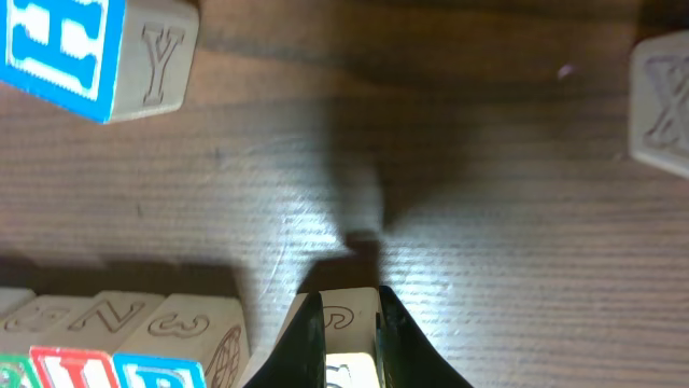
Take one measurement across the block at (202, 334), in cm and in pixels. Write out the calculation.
True size: about 3.7 cm
Endpoints: (151, 315), (247, 352)
Apparent size = sqrt((247 - 151)^2 + (352 - 315)^2) = 103 px
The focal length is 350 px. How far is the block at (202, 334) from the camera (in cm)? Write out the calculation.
Depth = focal length * true size / apparent size = 350 * 3.7 / 103 = 12.6 cm
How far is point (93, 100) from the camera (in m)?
0.079
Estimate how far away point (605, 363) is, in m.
0.116
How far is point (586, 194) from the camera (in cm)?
10.0
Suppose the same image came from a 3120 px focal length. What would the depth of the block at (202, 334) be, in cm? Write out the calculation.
Depth = focal length * true size / apparent size = 3120 * 3.7 / 103 = 112.1 cm
